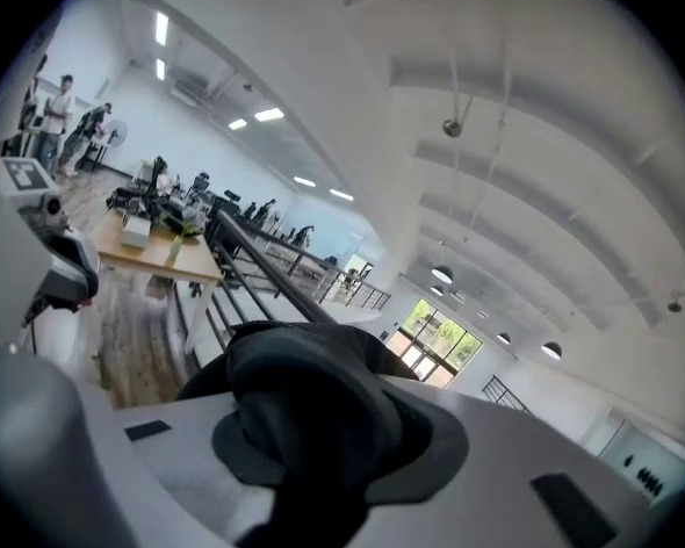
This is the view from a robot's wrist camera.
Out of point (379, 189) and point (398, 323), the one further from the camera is point (398, 323).
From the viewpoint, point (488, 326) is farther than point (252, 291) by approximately 4.11 m.
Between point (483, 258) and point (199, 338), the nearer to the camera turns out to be point (199, 338).
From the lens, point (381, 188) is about 3.01 m away.
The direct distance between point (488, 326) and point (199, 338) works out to 7.73 m.
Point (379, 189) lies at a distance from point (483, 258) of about 3.54 m.
